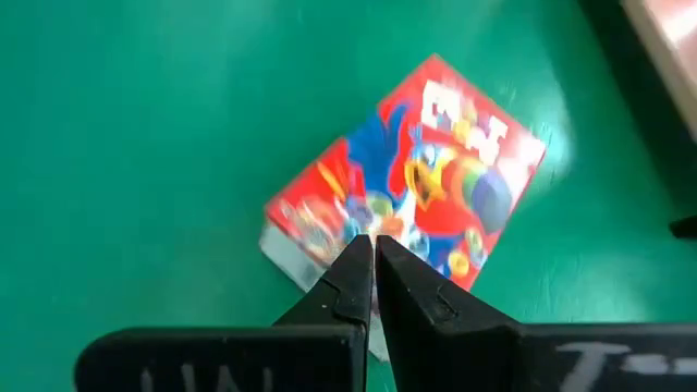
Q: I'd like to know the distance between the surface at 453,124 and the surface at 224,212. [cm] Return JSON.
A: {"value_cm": 10.9}
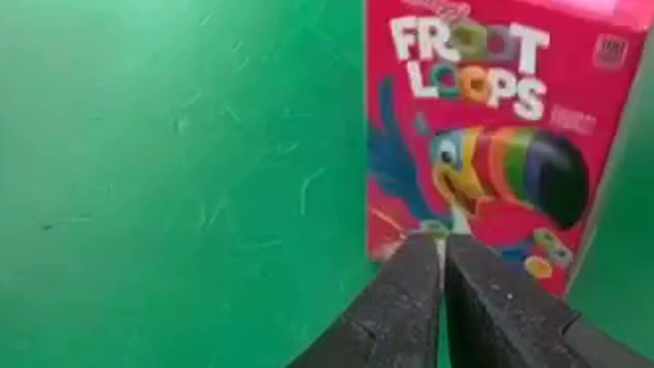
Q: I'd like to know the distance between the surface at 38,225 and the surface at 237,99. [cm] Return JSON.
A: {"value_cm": 10.4}
